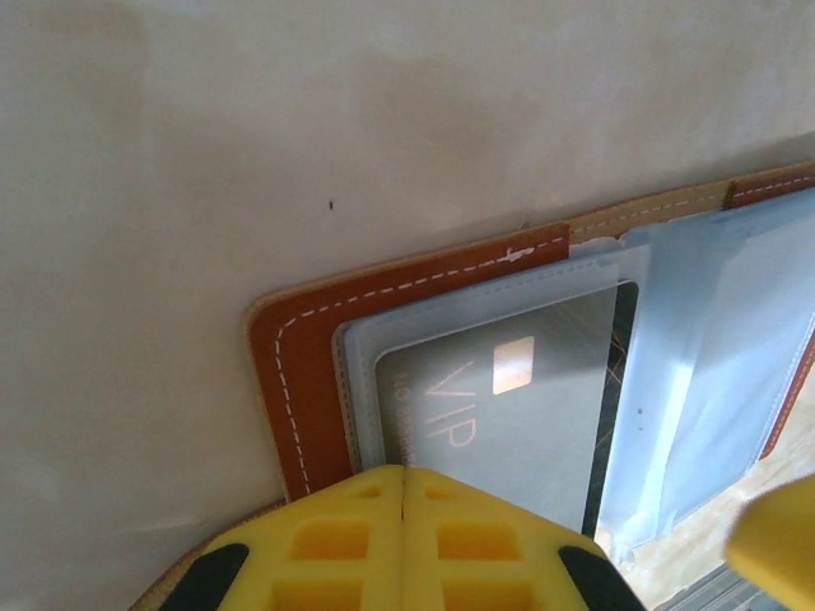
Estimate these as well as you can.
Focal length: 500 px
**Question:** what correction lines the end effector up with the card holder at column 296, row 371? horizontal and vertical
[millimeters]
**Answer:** left: 16 mm / up: 30 mm

